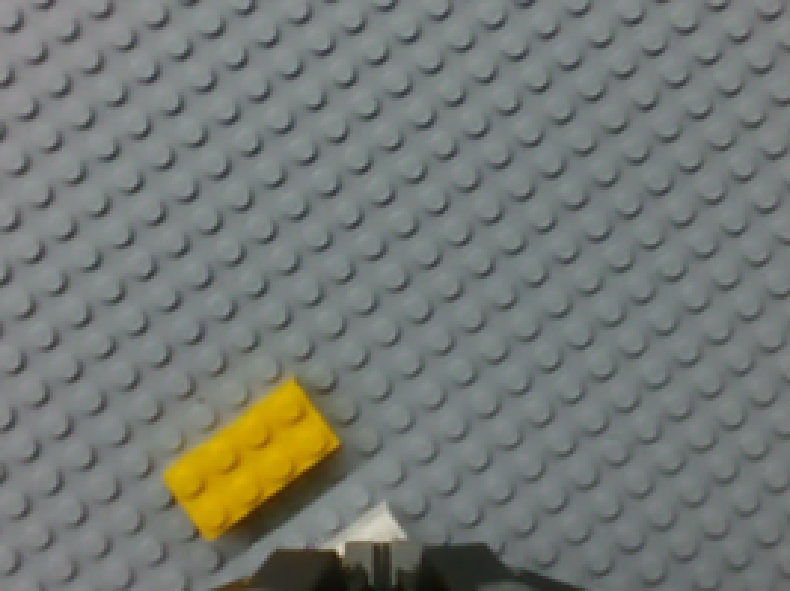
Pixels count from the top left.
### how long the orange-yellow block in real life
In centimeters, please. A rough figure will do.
Tip to tip, the orange-yellow block measures about 3 cm.

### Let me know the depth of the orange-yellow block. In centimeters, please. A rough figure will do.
The orange-yellow block appears at a camera distance of 26 cm.

